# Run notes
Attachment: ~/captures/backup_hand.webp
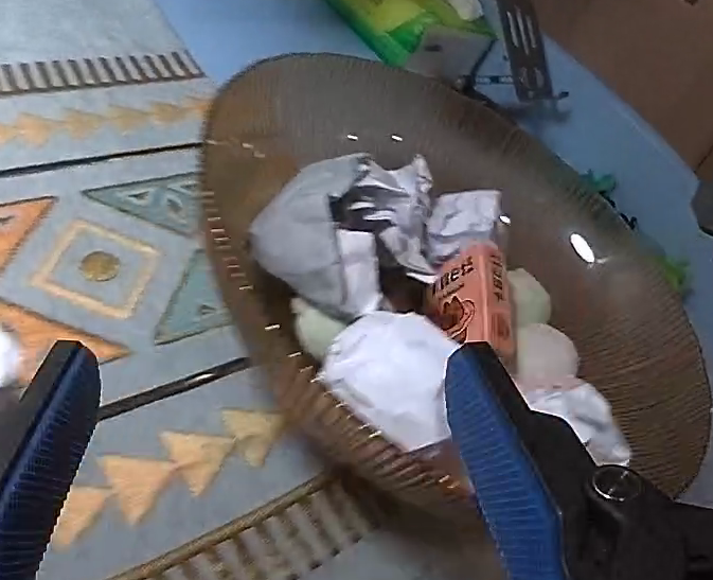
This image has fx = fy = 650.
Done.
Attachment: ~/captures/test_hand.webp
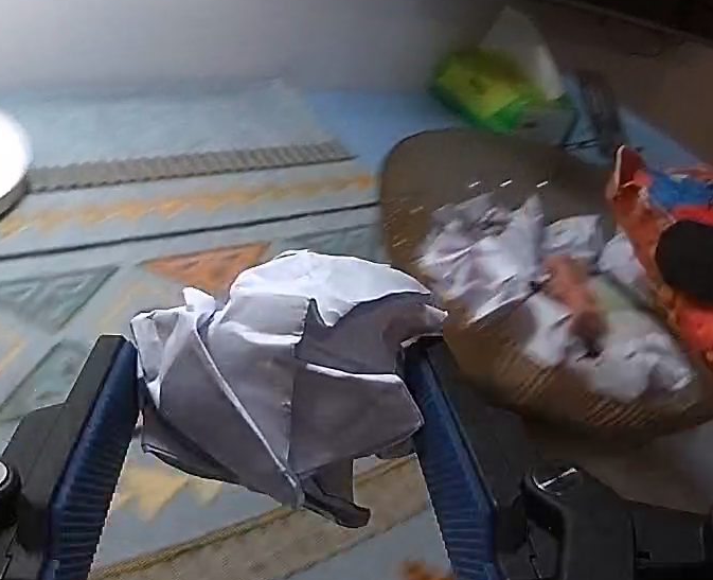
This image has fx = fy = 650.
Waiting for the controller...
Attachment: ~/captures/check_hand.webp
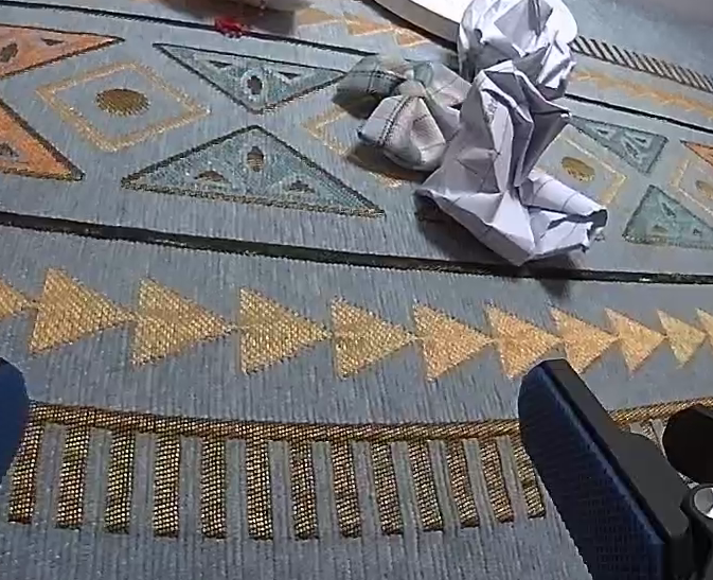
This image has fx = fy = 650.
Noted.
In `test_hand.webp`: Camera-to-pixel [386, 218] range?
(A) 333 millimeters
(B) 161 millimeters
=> A
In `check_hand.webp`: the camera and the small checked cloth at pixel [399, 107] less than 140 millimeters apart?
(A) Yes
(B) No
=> B
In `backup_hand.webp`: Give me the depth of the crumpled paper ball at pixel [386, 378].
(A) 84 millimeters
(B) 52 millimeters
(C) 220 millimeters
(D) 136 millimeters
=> C
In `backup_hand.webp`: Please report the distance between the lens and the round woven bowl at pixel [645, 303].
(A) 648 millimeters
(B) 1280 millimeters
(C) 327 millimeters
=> C
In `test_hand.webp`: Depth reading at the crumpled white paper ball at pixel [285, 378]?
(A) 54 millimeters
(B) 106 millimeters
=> B
